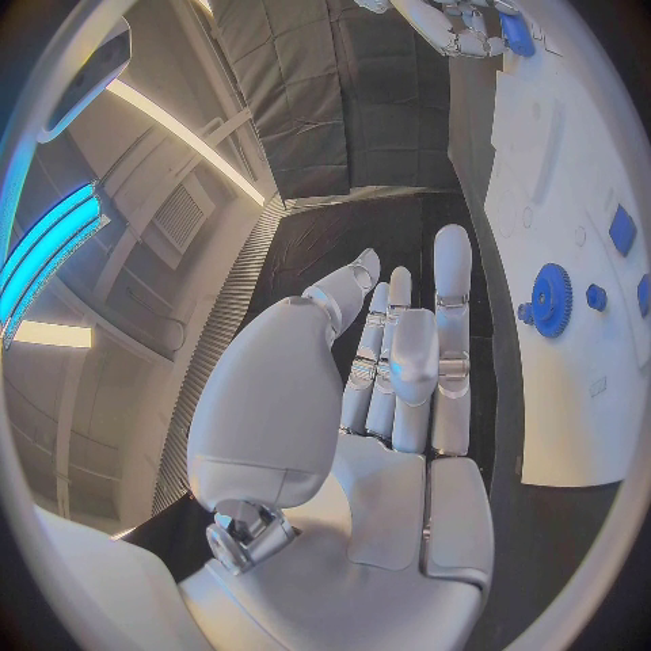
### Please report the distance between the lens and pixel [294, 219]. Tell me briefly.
It's roughly 131.4 cm from the lens.

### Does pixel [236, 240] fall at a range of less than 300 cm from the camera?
yes

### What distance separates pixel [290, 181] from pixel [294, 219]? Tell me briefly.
Around 23.7 cm.

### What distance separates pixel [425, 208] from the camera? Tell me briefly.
It's about 94.2 cm away.

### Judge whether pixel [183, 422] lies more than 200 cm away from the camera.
no

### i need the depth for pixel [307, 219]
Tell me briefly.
125.7 cm.

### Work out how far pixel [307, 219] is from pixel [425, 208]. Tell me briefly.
About 80.9 cm, straight-line.

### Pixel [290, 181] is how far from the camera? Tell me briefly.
Looks like 116.7 cm.

